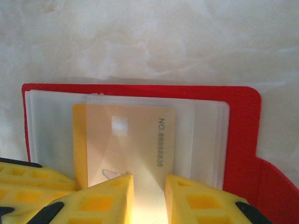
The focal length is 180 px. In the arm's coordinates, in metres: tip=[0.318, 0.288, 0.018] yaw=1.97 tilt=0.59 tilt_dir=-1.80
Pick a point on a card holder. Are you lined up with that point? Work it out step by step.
Card holder: pixel (240, 116)
Going straight down, the gripper lands at: (150, 183)
Error right in the image ≈ 0.039 m
Error up in the image ≈ 0.035 m
Image right, in the arm's axes = (cos(yaw), sin(yaw)) = (cos(1.97), sin(1.97)) = (-0.389, 0.921)
Image up, in the arm's axes = (-sin(yaw), cos(yaw)) = (-0.921, -0.389)
Move = error right × image right + error up × image up = 0.039 × (-0.389, 0.921) + 0.035 × (-0.921, -0.389) = (-0.047, 0.022) m
Target = tip + move = (0.318, 0.288) + (-0.047, 0.022) = (0.271, 0.310) m
Length of the move = √((-0.047)² + 0.022²) = 0.052 m
Lined up (within 0.02 m)? 0.052 ≥ 0.02, so no
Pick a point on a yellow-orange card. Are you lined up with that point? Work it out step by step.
Yellow-orange card: pixel (123, 140)
Going straight down, the gripper lands at: (150, 183)
Error right in the image ≈ -0.014 m
Error up in the image ≈ 0.021 m
Image right, in the arm's axes = (cos(yaw), sin(yaw)) = (cos(1.97), sin(1.97)) = (-0.389, 0.921)
Image up, in the arm's axes = (-sin(yaw), cos(yaw)) = (-0.921, -0.389)
Move = error right × image right + error up × image up = -0.014 × (-0.389, 0.921) + 0.021 × (-0.921, -0.389) = (-0.014, -0.021) m
Target = tip + move = (0.318, 0.288) + (-0.014, -0.021) = (0.304, 0.267) m
Length of the move = √((-0.014)² + (-0.021)²) = 0.025 m
Lined up (within 0.02 m)? 0.025 ≥ 0.02, so no
